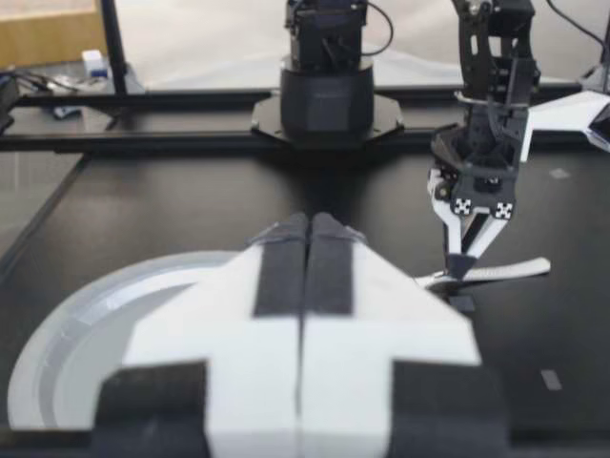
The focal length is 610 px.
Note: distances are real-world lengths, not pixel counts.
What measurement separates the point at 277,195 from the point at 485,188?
0.907 feet

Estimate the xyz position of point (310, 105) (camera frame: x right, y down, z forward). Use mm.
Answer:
(10, -161, 742)

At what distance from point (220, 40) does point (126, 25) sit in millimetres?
155

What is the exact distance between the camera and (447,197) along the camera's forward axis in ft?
1.51

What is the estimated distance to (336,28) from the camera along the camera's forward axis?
0.71m

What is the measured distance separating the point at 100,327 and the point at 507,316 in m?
0.32

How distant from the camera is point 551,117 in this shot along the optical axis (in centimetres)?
44.6

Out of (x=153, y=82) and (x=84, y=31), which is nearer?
(x=153, y=82)

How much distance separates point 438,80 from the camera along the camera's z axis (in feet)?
3.31

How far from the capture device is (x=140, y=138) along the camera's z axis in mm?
784

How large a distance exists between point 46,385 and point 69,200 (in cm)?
30.2

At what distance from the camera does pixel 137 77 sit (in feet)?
3.21

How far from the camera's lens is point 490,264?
54.3 cm

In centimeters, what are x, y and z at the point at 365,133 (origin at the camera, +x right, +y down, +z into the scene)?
(7.9, -12.9, 75.1)

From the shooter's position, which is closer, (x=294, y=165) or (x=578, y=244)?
(x=578, y=244)

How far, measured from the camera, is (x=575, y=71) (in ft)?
3.21

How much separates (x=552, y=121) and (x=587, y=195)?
238 millimetres

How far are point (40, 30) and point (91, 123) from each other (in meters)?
3.32

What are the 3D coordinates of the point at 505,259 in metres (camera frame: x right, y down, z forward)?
(0.184, 0.020, 0.549)

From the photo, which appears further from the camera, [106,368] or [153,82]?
[153,82]

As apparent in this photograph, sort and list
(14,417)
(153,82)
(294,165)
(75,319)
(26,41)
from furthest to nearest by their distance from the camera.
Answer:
1. (26,41)
2. (153,82)
3. (294,165)
4. (75,319)
5. (14,417)

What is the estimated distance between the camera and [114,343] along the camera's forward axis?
18.29 inches

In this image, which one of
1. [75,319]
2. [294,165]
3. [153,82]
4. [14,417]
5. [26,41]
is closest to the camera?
[14,417]
